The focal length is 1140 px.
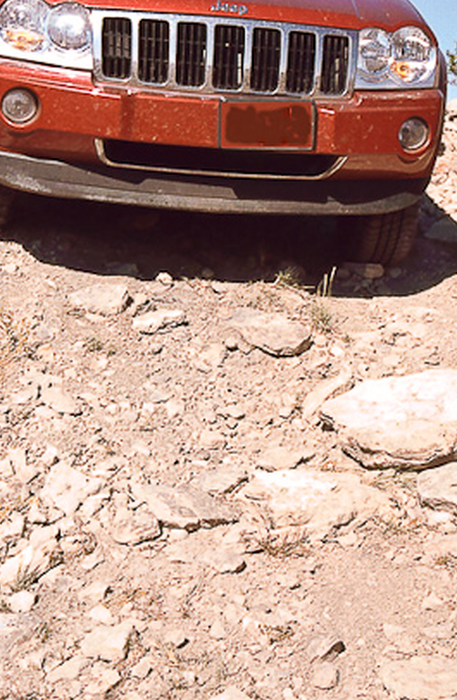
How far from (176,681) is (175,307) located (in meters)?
2.39

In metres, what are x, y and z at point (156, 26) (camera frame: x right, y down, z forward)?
(-0.33, -1.45, 5.06)

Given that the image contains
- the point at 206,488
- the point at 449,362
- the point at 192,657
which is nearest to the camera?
the point at 192,657

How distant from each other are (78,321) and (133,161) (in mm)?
825

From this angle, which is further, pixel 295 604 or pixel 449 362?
pixel 449 362

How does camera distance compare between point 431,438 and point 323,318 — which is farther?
point 323,318

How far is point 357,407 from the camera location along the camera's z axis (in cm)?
478

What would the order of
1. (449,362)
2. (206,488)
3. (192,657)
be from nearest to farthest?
(192,657), (206,488), (449,362)

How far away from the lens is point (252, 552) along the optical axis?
424 cm

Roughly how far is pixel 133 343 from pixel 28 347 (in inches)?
19.3

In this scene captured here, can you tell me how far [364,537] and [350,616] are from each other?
46 centimetres

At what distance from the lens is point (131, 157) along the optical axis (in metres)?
5.24

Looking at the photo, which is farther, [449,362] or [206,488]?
[449,362]

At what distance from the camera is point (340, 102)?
209 inches

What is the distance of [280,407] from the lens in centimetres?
507

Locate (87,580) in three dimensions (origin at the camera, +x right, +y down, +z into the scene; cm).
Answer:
(-50, 81, 408)

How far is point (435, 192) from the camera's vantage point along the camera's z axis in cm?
760

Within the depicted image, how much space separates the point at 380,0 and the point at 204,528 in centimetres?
289

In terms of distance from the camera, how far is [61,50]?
507 cm

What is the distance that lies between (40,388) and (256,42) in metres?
1.85

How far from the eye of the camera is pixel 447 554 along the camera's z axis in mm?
4248

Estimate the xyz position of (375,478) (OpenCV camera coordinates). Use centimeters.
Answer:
(59, 51, 464)

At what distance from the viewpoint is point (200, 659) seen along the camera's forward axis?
373 centimetres
